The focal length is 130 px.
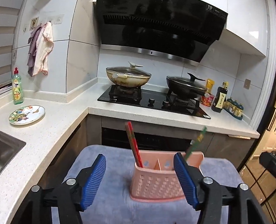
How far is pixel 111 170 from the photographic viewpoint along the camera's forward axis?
1.330 ft

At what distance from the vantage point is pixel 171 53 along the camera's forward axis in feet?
3.386

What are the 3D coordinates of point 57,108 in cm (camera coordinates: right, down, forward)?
(-42.3, -2.4, 60.0)

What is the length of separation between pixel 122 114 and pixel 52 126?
36.1 cm

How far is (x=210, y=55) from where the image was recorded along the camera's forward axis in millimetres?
1082

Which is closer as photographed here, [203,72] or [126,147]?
[126,147]

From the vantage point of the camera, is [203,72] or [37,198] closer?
[37,198]

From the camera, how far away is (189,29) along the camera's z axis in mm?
738

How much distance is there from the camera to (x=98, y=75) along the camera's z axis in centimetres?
119.6

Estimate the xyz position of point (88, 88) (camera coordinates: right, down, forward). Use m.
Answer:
(-0.389, -0.187, 0.986)

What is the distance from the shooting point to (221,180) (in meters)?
0.386

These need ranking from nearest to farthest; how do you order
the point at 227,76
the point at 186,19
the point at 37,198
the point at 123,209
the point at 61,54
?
1. the point at 37,198
2. the point at 123,209
3. the point at 61,54
4. the point at 186,19
5. the point at 227,76

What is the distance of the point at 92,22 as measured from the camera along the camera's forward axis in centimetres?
74.8

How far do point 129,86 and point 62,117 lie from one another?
0.472 m

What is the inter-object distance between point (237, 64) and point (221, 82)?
0.305 metres

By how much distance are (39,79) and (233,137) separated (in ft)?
4.453

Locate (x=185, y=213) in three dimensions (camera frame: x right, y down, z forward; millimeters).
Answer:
(135, 285, 274)

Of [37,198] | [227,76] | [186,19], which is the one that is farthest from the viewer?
[227,76]

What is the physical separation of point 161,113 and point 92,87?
0.634 meters

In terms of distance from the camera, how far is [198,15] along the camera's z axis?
2.079 ft

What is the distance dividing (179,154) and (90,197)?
0.272ft

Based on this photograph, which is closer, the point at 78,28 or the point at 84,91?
the point at 78,28

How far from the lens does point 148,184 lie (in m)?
0.280
